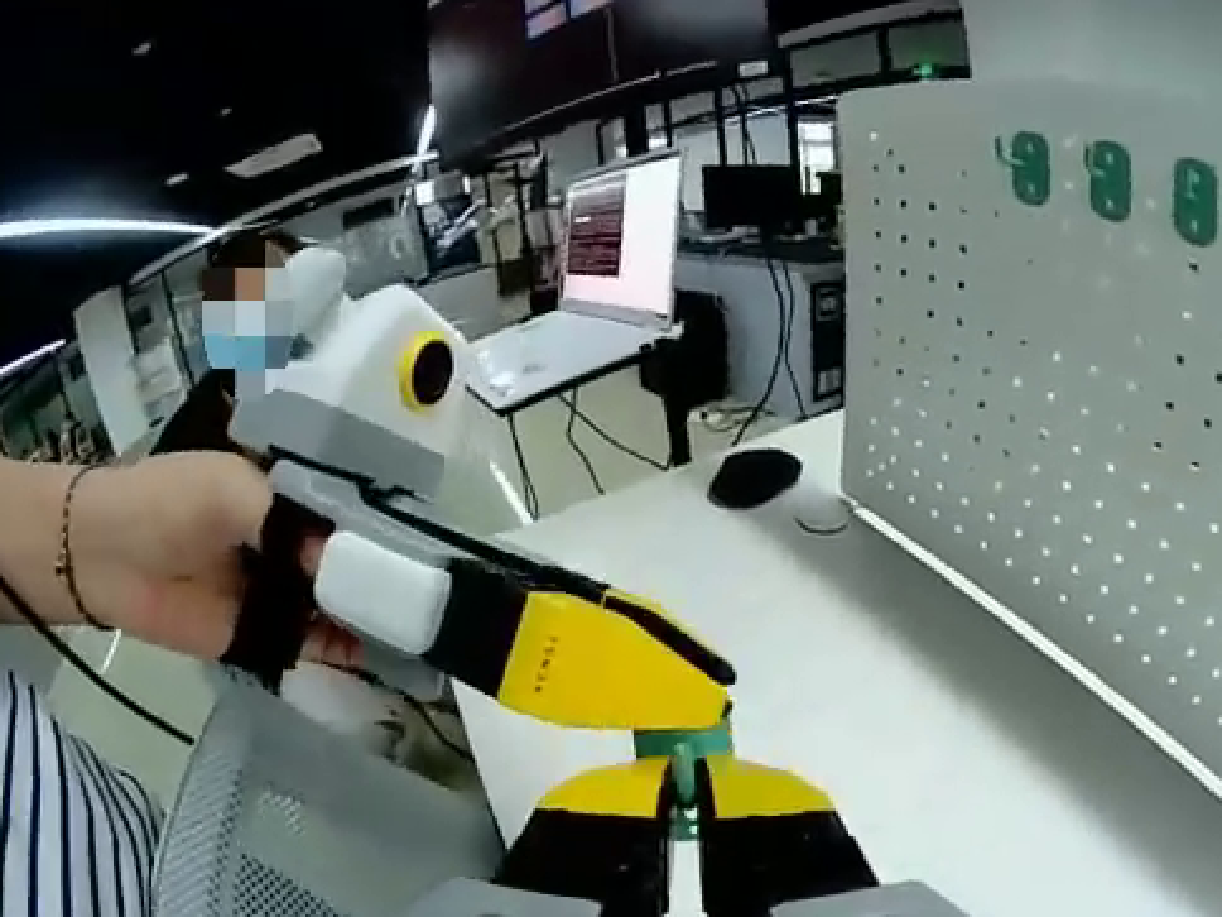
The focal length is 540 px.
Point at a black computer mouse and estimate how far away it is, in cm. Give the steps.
Pixel: (751, 478)
Edges: (715, 479), (799, 479)
Size in the image = 799 - 715 = 84 px
Real size ≈ 8.6 cm
Distance from the camera = focal length · real size / size in the image = 540 · 8.6 / 84 = 55.3 cm
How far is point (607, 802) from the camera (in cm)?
8.1
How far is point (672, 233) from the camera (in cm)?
60.5
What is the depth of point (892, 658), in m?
0.344
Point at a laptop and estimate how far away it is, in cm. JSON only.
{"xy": [622, 238], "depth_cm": 69.5}
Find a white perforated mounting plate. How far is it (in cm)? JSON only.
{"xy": [1081, 380], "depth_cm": 23.9}
